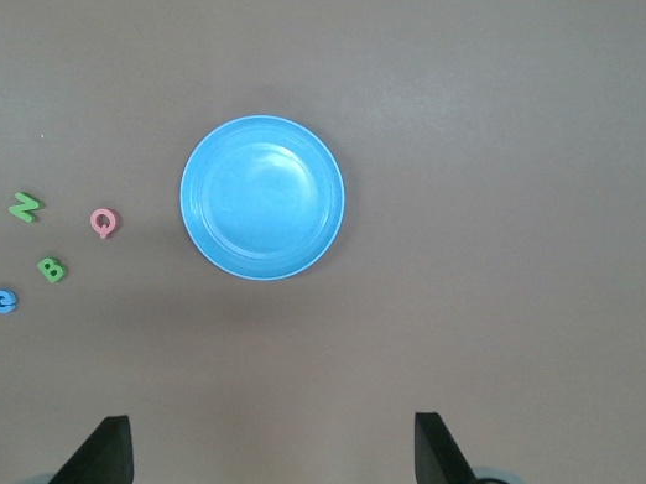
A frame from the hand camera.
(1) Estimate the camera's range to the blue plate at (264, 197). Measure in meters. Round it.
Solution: That's 0.59 m.
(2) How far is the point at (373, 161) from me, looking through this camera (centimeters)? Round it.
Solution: It's about 59 cm away.
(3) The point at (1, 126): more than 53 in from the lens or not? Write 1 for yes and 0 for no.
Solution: 0
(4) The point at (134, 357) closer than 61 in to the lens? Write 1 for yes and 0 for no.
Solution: 1
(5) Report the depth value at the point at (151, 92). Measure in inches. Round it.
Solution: Estimated at 23 in.
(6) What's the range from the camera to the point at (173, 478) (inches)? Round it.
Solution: Roughly 26 in from the viewpoint.
